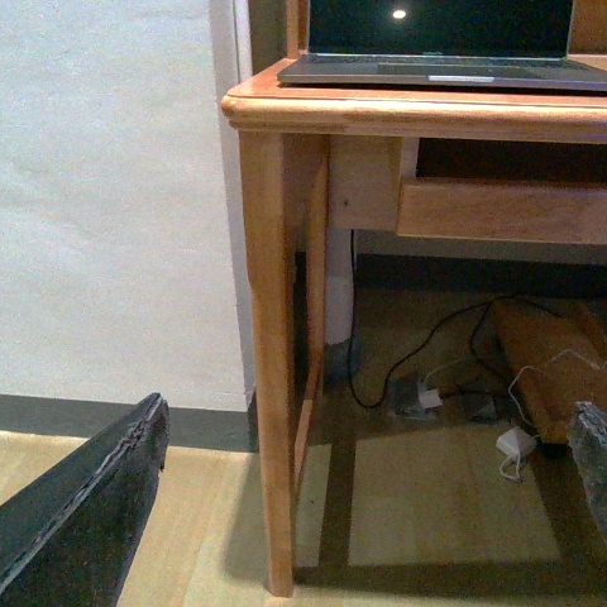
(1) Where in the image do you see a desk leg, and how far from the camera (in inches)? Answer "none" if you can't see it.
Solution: (269,355), 20.7 in
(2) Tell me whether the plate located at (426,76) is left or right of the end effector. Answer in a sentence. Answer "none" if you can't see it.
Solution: none
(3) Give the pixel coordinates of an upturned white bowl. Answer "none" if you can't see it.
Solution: none
